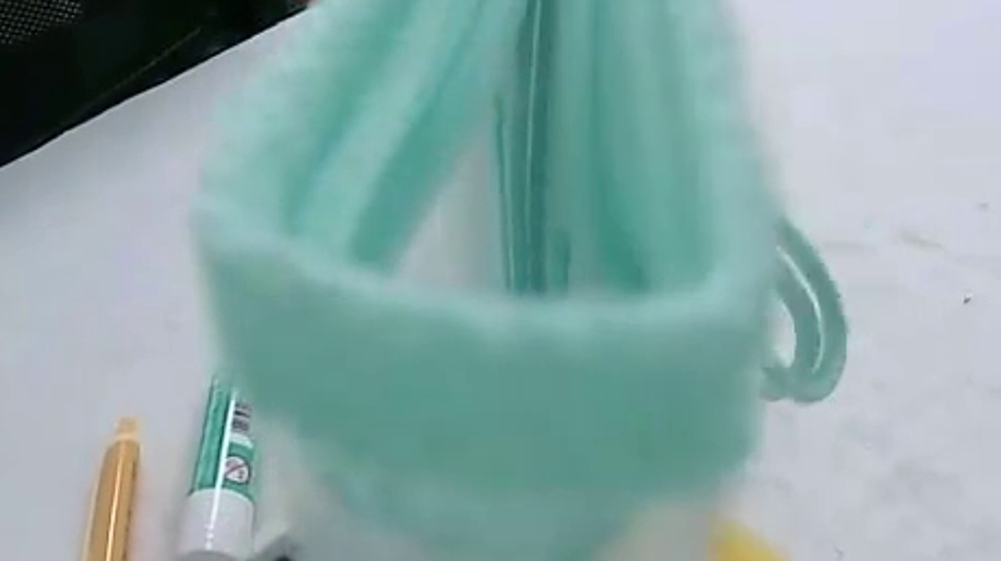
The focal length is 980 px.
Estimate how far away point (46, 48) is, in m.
0.574
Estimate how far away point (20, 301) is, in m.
0.385
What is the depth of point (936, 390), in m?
0.296
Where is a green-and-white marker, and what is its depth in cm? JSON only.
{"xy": [223, 503], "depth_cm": 28.6}
